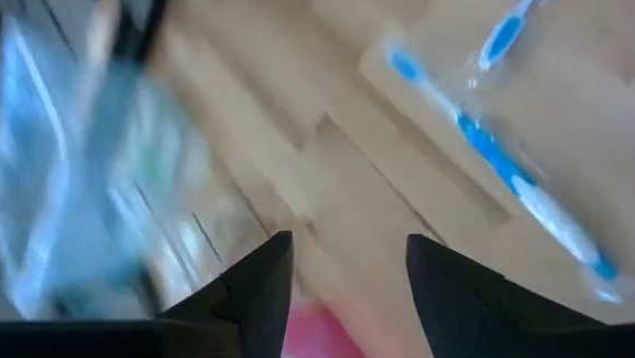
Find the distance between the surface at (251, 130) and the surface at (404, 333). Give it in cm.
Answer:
Estimated: 22.8 cm.
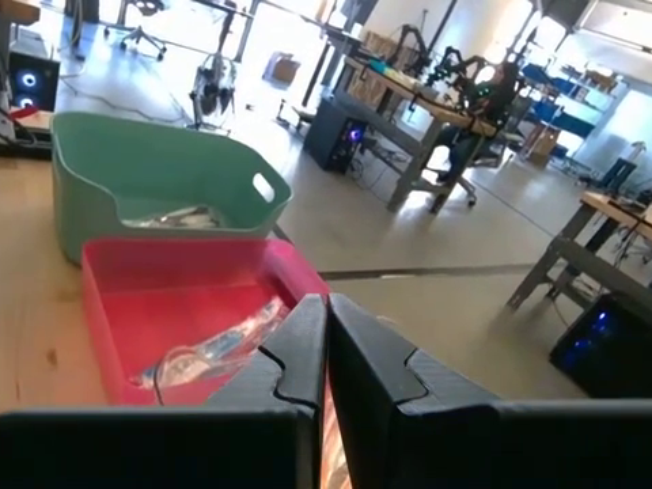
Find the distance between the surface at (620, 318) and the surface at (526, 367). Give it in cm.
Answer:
Estimated: 50.2 cm.
